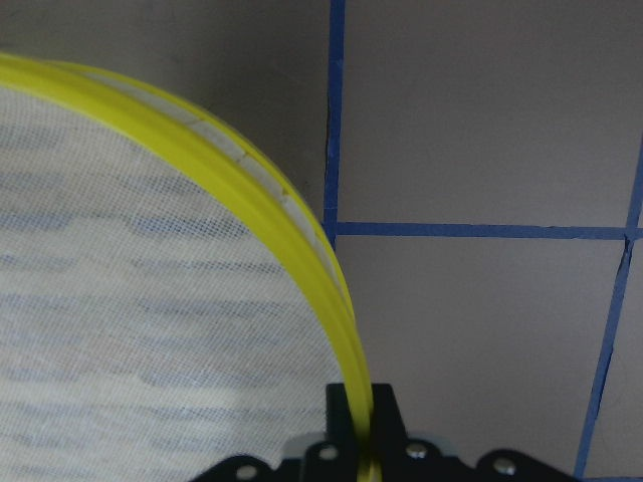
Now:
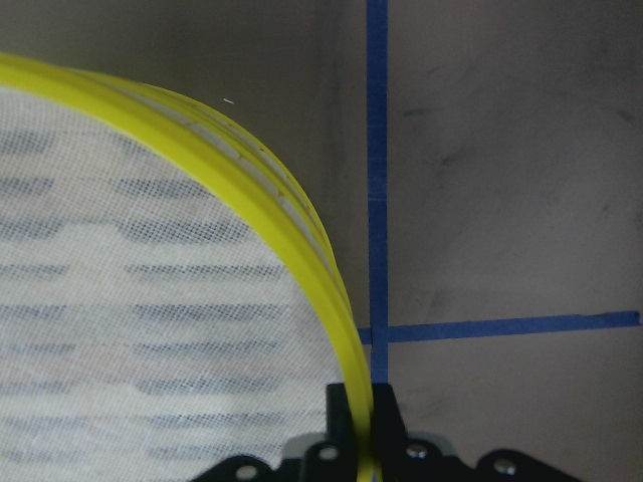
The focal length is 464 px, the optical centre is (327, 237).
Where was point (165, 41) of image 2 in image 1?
out of view
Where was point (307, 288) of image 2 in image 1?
moved
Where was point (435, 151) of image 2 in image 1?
hidden
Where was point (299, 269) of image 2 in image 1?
moved
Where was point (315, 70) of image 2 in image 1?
out of view
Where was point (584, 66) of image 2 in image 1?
[134, 18]
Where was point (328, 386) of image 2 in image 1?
moved
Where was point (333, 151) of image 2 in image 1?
out of view
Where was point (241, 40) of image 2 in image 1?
out of view
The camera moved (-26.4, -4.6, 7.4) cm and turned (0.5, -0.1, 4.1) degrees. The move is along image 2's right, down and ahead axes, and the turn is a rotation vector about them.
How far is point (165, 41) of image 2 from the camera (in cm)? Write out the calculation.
In image 1: out of view, so can't triangulate
Depth ≈ 21.4 cm
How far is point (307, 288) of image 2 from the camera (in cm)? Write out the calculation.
In image 1: it moved, so can't triangulate
Depth ≈ 12.1 cm
